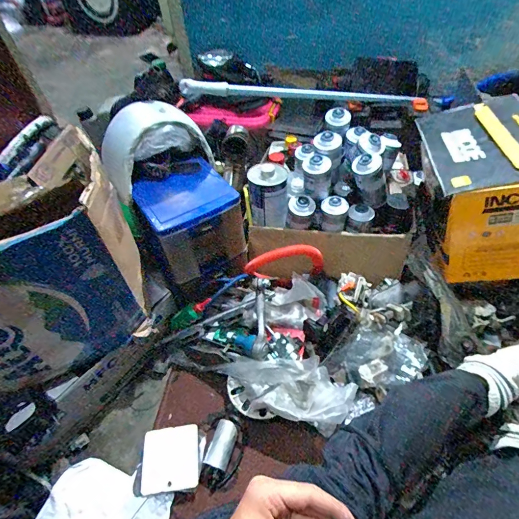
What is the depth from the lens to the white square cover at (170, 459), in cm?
64.1
